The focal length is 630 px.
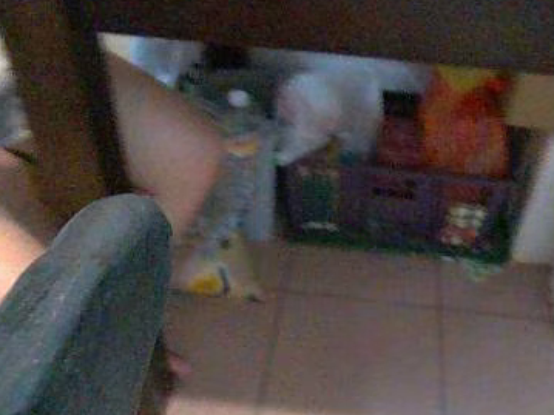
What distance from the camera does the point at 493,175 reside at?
3.546ft

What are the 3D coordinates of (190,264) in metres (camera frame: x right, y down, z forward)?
(-0.142, 0.094, 1.065)

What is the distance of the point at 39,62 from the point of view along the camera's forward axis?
1.782 feet

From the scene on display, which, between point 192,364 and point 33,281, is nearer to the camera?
point 33,281

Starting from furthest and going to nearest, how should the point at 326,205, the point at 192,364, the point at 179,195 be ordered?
the point at 326,205 > the point at 192,364 > the point at 179,195

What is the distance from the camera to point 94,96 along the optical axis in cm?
58.6

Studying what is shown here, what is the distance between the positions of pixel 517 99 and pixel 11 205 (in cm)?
73.6

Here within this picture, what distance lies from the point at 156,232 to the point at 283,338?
97.5cm

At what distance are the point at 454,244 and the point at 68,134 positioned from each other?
2.626ft

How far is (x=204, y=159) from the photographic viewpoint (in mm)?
836

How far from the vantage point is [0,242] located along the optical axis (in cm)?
64.9

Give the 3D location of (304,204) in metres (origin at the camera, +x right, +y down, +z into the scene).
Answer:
(0.053, -0.007, 1.175)

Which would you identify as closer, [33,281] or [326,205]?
[33,281]

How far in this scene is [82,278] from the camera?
0.07m

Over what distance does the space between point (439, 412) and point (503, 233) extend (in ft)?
1.29

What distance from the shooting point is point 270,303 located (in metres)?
1.10

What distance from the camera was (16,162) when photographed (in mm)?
725

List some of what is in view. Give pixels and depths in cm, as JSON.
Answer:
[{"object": "crate", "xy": [397, 192], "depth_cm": 112.1}]
